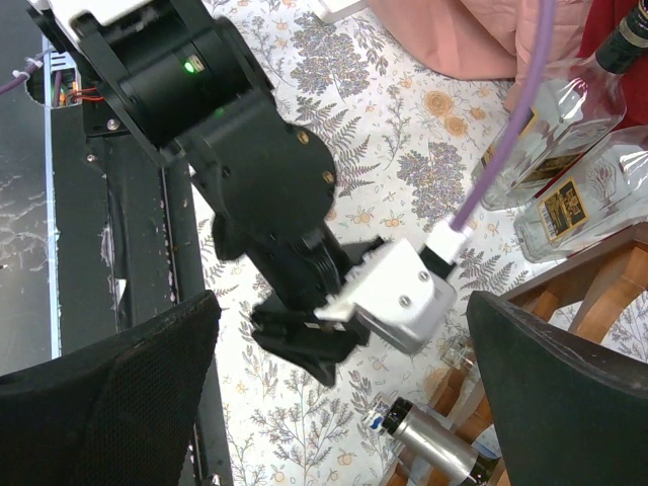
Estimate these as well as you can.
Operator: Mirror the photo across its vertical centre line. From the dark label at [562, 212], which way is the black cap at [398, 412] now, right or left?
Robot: Right.
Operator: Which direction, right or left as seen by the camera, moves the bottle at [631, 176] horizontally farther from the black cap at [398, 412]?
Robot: Right.
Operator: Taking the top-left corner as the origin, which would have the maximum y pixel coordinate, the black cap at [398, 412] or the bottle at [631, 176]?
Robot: The black cap.
